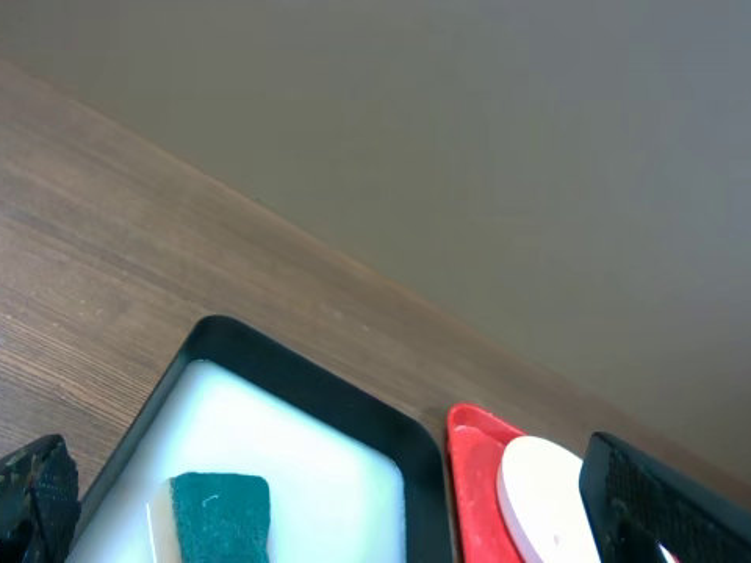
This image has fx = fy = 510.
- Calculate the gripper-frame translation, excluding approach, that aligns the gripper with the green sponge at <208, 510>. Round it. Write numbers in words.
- six centimetres left, thirteen centimetres down
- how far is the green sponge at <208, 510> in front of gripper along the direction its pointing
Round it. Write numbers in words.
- ten centimetres
